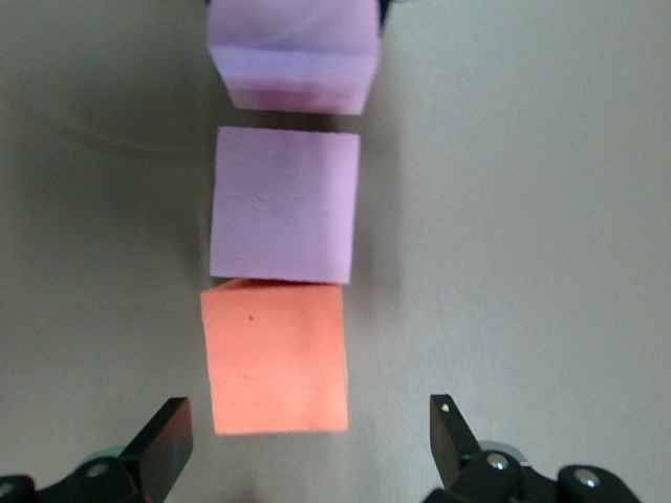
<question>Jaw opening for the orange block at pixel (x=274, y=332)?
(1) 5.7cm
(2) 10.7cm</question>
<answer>(1)</answer>
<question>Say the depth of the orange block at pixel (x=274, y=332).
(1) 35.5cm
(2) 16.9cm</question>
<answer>(2)</answer>
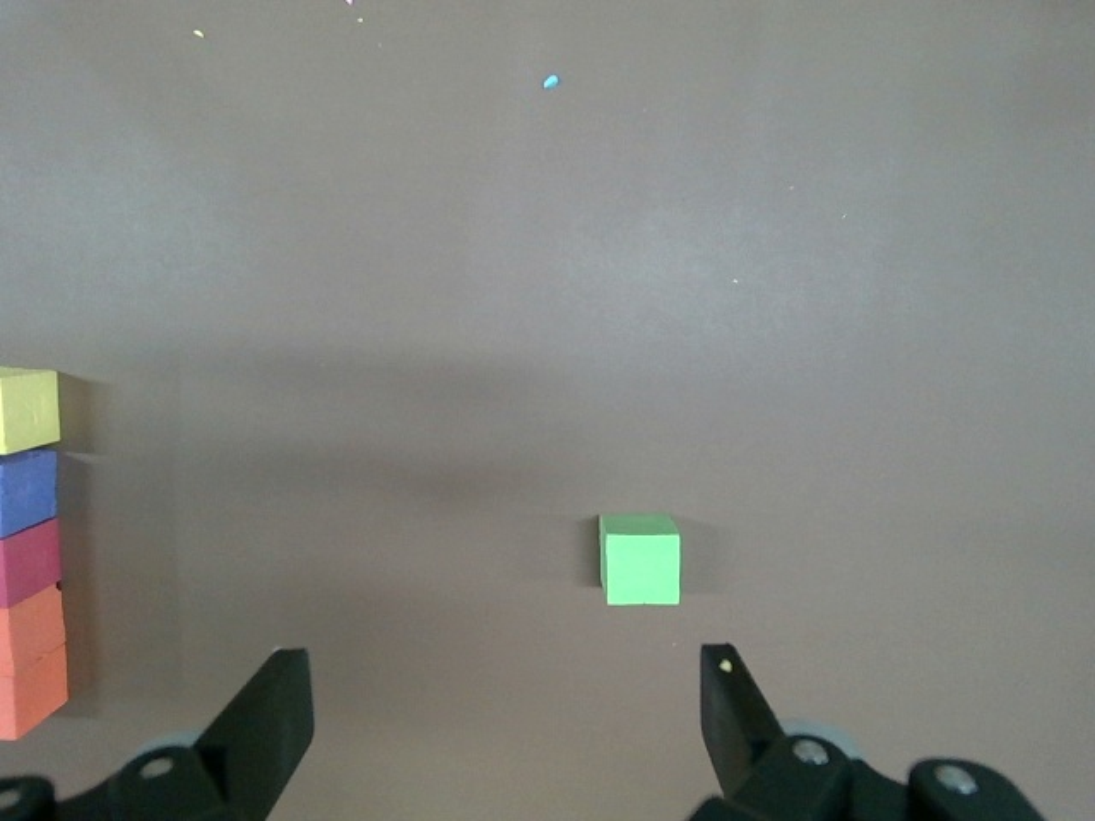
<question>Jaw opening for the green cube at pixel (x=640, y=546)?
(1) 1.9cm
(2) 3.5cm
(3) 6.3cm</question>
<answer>(3)</answer>
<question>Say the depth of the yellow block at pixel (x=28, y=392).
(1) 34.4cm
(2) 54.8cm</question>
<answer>(2)</answer>
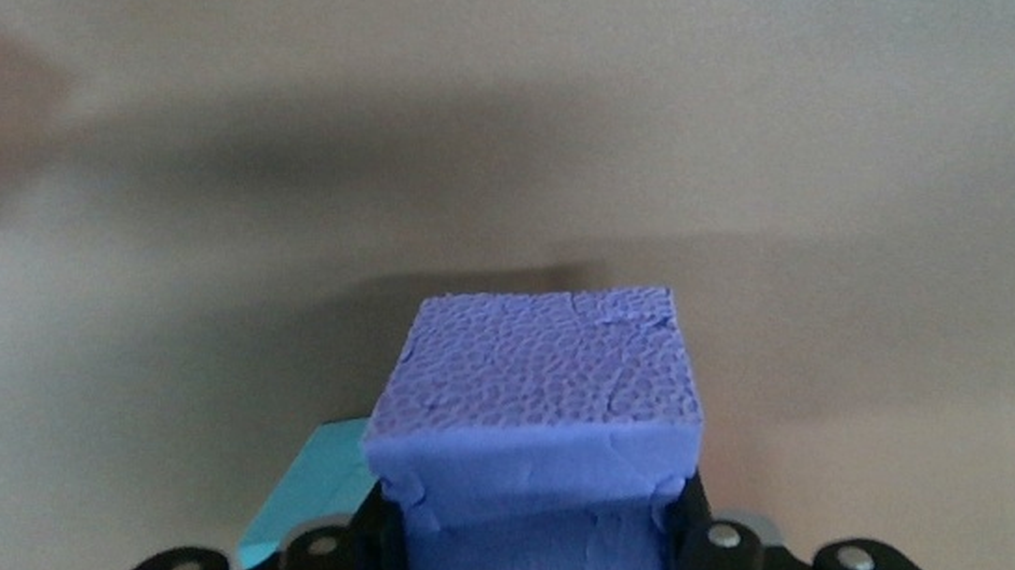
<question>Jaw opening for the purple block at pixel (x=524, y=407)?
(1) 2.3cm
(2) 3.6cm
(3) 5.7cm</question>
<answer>(3)</answer>
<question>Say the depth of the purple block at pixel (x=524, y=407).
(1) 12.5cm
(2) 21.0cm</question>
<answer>(1)</answer>
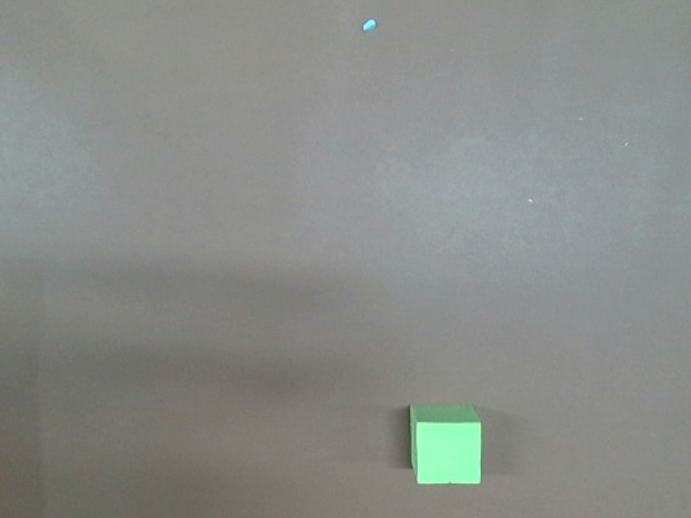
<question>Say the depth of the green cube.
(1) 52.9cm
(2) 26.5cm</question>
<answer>(1)</answer>
